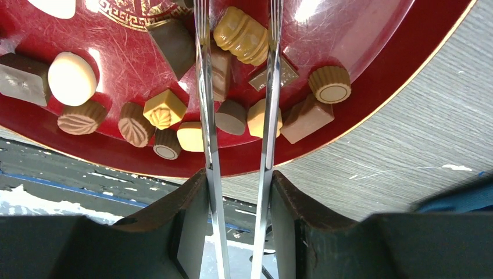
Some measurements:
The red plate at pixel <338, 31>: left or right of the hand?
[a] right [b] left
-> a
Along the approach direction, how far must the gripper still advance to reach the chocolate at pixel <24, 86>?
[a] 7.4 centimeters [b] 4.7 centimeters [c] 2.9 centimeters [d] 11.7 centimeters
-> b
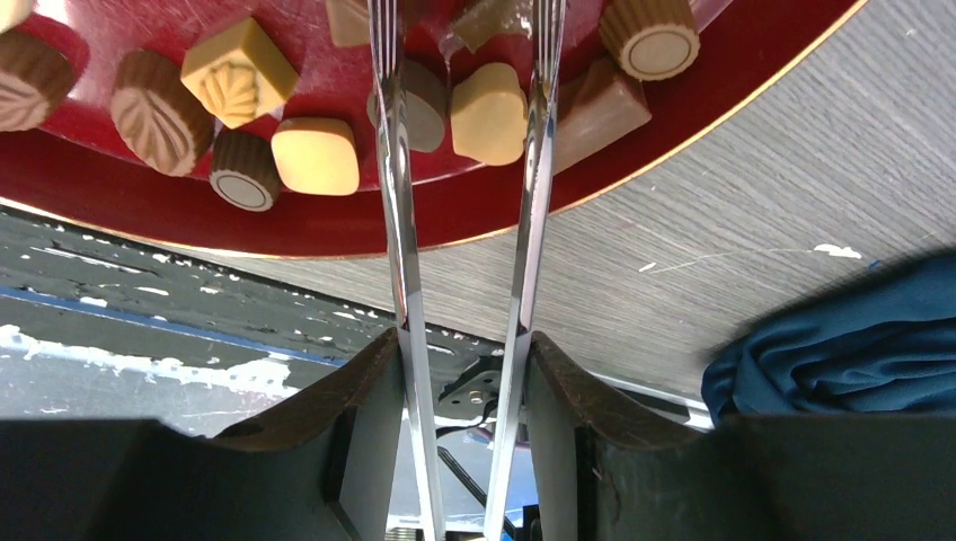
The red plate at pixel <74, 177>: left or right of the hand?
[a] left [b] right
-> a
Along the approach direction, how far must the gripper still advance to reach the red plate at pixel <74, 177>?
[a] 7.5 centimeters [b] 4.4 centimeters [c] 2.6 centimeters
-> b
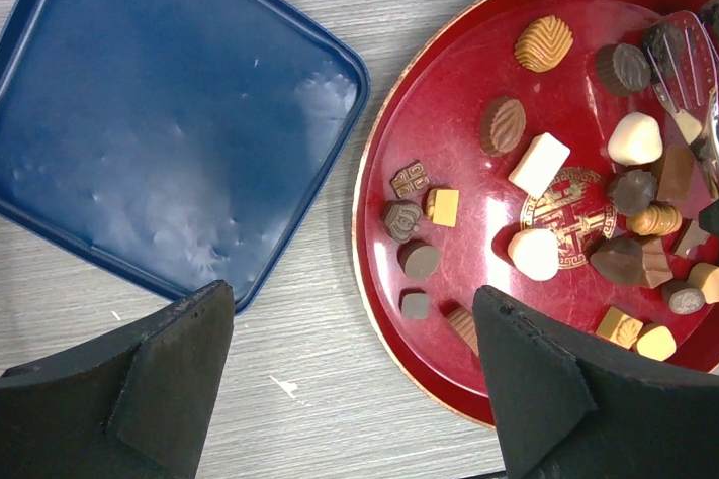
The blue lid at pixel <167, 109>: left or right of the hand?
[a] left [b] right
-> a
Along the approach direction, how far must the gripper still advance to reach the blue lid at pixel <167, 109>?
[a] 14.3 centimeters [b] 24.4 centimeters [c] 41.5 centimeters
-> a
